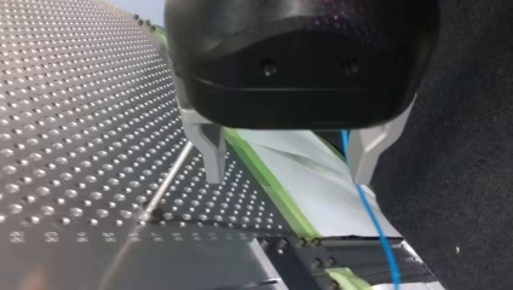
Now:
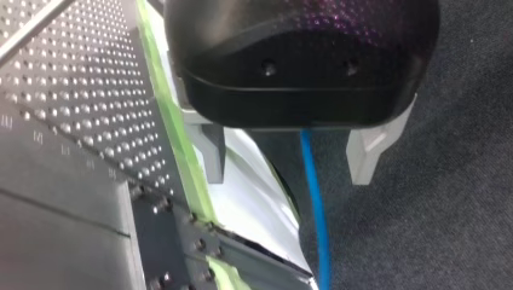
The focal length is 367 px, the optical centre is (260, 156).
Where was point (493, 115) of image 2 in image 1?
out of view
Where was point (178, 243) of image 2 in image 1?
[305, 269]
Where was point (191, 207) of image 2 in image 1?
[297, 232]
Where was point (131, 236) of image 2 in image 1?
[277, 280]
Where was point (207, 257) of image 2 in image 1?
[326, 270]
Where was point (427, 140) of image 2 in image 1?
[473, 85]
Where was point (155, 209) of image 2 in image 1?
[280, 251]
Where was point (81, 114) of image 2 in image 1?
[203, 198]
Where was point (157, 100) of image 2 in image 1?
[232, 145]
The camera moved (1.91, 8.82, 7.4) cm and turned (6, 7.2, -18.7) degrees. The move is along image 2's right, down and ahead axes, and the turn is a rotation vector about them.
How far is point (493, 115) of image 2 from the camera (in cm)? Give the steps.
Match in image 1: out of view, so can't triangulate
Estimated depth: about 61.0 cm
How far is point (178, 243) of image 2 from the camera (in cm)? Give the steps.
Match in image 1: (305, 269)
Lens distortion: small
With the camera's turn undone = (305, 269) rotated by (-6, -7.2, 18.7) degrees = (214, 313)
Shift in y = 313 - 243 = 70 px
Pixels from centre = 313 - 156 = 157 px
Depth = (focal length * move down - pixels from centre * move ahead) / shift = (367 * 8.82 - 157 * 7.4) / 70 = (3236.94 - 1161.8) / 70 = 2075.14 / 70 = 29.6 cm
